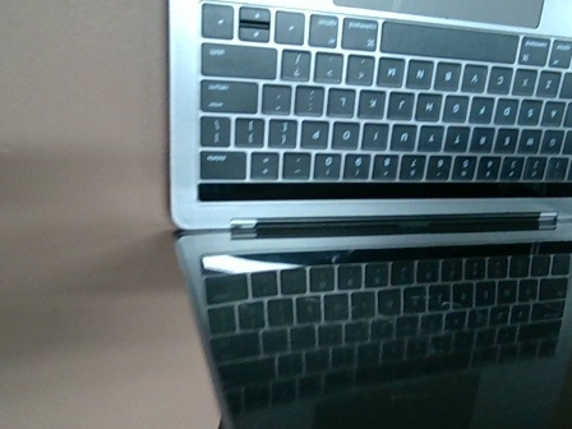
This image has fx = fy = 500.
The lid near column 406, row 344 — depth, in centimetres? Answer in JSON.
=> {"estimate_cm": 15.9}
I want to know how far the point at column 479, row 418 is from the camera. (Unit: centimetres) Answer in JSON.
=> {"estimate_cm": 12.0}
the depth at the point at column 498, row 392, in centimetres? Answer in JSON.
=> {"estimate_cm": 13.1}
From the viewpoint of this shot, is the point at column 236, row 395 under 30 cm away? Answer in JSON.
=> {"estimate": true}
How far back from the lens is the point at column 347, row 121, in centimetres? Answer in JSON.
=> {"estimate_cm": 28.8}
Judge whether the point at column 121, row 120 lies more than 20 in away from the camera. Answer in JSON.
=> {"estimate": false}
